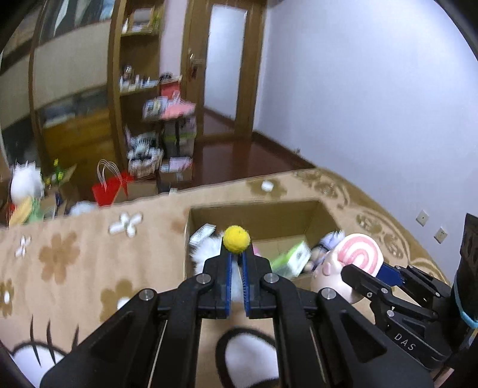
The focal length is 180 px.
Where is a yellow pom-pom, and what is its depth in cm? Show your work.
Pixel: (236, 239)
Edge pixels: (225, 231), (246, 247)
Span in pixels = sqrt((246 - 225)^2 + (247 - 231)^2) = 26 px
Real span: about 1.5 cm
Depth = focal length * real span / span in pixels = 180 * 1.5 / 26 = 10.4 cm
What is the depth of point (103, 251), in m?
0.315
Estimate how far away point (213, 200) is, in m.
0.488
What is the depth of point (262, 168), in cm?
172.6
